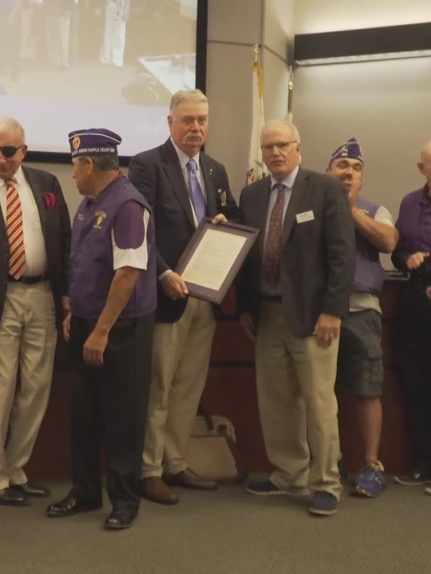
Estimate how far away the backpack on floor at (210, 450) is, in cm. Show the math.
Opposite edges: (218, 415), (218, 483)
True size ≈ 31.8 cm
Apparent size = 483 − 415 = 68 px
Focal length ≈ 890 px
Depth = focal length × true size ÷ apparent size = 890 × 31.8 ÷ 68 = 416.2 cm
